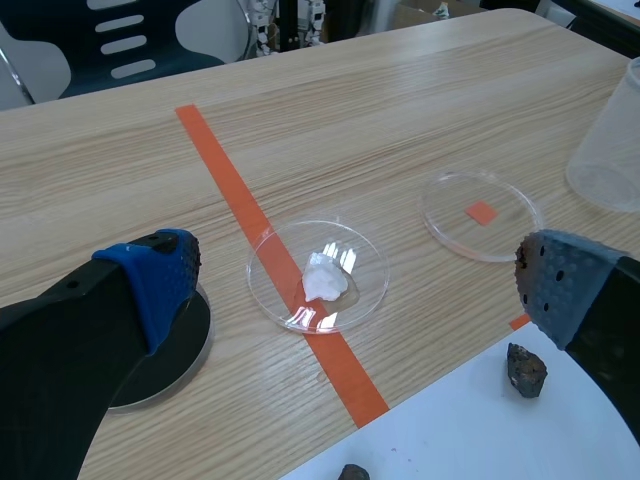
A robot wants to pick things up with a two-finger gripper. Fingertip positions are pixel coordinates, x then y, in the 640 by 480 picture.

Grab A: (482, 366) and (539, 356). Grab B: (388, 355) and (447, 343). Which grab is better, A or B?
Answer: A

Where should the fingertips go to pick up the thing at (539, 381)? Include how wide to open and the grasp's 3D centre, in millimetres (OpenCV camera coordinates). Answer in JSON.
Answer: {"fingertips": [[493, 344], [540, 407]], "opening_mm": 39, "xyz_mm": [107, 71, 217]}

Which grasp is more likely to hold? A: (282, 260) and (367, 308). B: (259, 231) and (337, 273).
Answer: A

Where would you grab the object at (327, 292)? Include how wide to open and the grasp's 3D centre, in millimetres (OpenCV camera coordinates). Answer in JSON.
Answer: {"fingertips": [[285, 279], [364, 284]], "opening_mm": 50, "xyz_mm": [1, 22, 251]}

